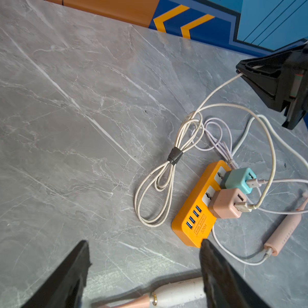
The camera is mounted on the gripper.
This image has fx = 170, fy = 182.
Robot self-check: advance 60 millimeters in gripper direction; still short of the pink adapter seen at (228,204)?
Yes
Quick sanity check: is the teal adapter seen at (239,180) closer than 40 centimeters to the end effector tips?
Yes
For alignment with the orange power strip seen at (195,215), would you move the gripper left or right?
Right, that's it.
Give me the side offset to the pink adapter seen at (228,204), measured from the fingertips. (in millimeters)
Something like 125 millimeters right.
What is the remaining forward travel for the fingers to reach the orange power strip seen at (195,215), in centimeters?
Close to 14.4 centimeters.
